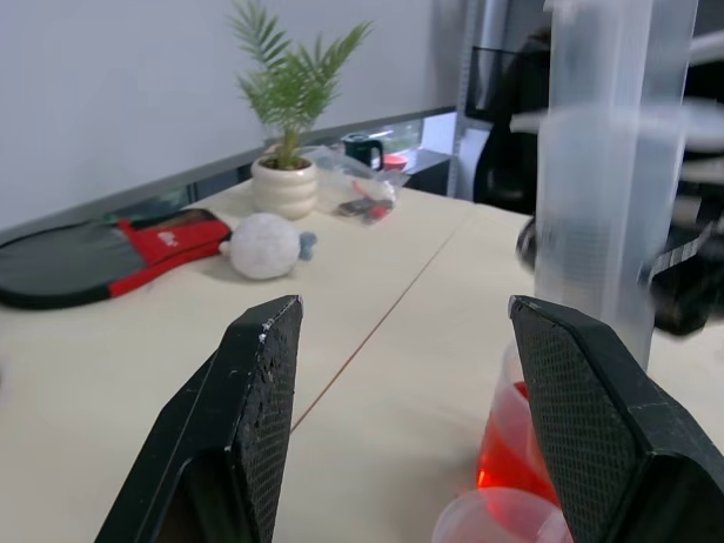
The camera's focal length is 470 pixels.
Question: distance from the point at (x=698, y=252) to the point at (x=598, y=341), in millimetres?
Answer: Somewhere around 103 millimetres.

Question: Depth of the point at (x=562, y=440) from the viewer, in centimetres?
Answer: 7.6 centimetres or so.

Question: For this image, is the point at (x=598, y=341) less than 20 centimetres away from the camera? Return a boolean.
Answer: True

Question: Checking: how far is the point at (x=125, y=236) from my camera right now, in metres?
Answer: Looks like 0.545 metres.

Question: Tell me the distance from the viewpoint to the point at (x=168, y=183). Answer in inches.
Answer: About 33.1 inches.

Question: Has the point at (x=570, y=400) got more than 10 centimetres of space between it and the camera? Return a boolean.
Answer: False

